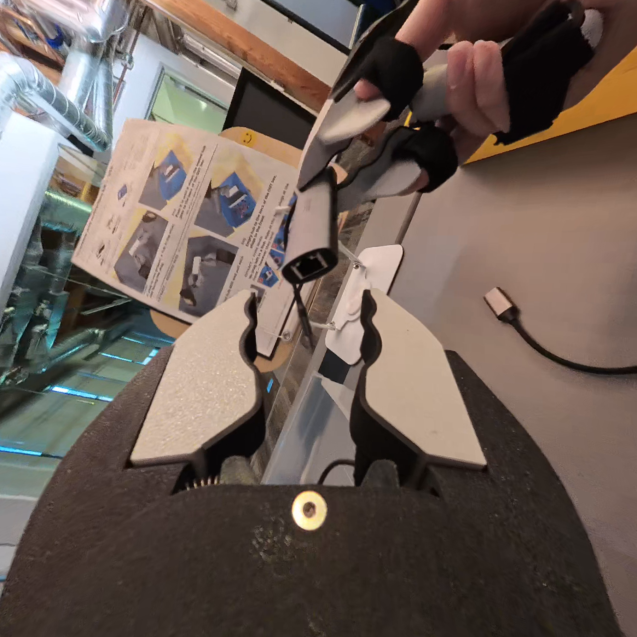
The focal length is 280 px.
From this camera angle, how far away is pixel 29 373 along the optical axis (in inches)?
136.17

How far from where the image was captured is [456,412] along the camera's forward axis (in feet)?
0.24

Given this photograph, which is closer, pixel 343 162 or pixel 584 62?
pixel 584 62

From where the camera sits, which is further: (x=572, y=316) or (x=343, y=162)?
(x=343, y=162)

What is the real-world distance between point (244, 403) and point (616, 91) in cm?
35.5

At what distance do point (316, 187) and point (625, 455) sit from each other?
25.7cm

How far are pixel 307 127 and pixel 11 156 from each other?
253.0 centimetres

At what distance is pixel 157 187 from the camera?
0.45 metres

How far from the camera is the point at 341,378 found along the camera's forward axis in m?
0.52

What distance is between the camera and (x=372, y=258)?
56.5cm

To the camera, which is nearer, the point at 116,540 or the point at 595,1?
the point at 116,540

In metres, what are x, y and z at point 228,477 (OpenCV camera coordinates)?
(-0.018, 0.031, 0.057)

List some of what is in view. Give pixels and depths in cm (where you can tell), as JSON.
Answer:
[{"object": "loose cable", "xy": [547, 353]}, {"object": "table", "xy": [547, 265], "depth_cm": 26.5}, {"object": "instruction sheet", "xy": [179, 221], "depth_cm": 43.3}]

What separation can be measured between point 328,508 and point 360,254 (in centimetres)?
60.1

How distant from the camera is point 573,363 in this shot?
0.22 m

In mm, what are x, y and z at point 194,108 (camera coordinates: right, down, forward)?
(-1696, -2863, 3750)

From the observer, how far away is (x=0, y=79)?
69.37 inches

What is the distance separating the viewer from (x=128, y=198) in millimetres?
470
